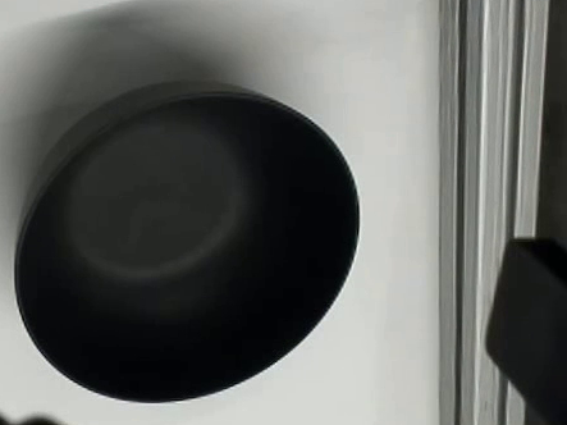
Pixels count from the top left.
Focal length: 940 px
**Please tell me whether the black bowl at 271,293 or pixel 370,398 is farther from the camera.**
pixel 370,398

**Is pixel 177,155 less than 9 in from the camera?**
no

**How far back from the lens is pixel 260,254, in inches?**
19.0

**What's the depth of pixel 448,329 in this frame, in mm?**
569

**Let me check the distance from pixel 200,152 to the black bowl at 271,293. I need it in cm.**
8.0

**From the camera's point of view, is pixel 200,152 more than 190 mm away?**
yes

